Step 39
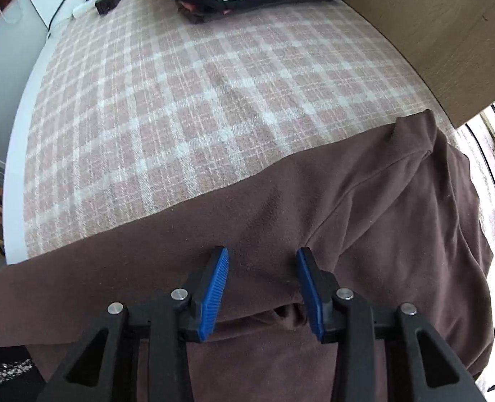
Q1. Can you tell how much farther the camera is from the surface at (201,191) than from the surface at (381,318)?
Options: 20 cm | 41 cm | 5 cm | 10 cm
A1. 10 cm

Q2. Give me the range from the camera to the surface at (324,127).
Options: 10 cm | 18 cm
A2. 18 cm

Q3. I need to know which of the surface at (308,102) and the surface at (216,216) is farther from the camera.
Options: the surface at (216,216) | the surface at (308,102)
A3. the surface at (308,102)

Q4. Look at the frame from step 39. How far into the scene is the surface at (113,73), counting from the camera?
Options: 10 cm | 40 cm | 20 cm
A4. 20 cm

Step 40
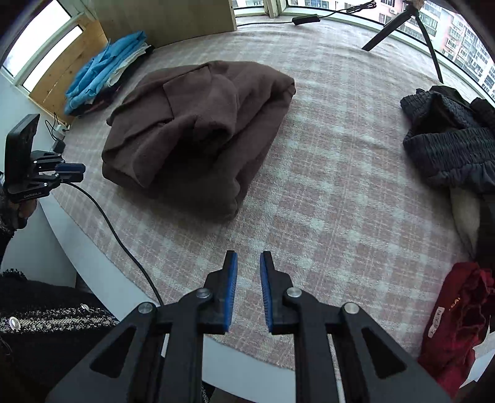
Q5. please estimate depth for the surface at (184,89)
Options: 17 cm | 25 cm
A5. 17 cm

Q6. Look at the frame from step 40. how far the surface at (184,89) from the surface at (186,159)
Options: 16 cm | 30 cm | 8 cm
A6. 8 cm

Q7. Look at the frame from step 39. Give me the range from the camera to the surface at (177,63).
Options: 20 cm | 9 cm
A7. 20 cm

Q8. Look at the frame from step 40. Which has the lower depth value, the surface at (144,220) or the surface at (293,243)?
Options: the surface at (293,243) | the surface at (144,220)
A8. the surface at (293,243)

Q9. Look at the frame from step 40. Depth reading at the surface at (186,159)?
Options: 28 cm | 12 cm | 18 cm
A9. 18 cm

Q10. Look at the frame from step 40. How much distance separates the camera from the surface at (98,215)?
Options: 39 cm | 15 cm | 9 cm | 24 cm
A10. 24 cm

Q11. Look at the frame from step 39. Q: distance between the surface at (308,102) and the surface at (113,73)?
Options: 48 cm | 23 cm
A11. 23 cm

